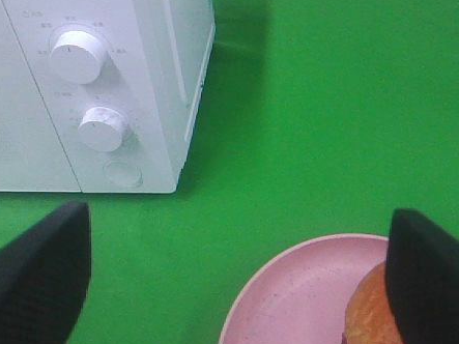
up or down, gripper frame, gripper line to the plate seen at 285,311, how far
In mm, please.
214 mm down
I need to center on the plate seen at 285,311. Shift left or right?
right
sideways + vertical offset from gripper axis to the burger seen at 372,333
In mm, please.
77 mm right and 158 mm down
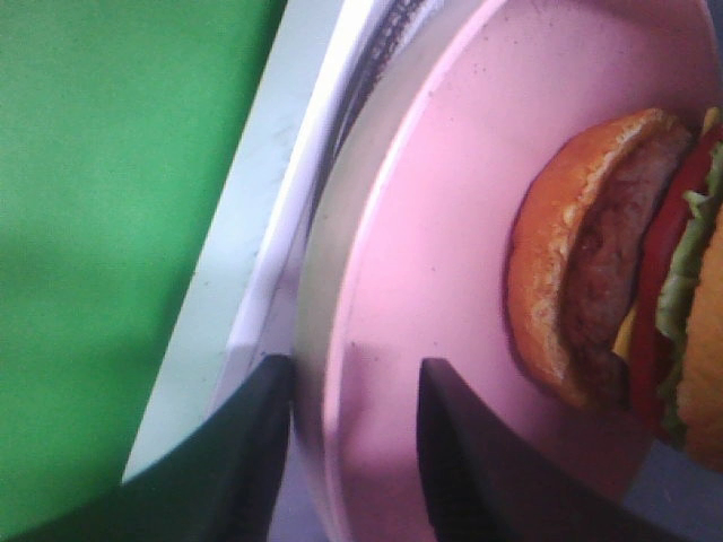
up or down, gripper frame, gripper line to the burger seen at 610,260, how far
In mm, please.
14 mm up
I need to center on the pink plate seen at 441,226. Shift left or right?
right
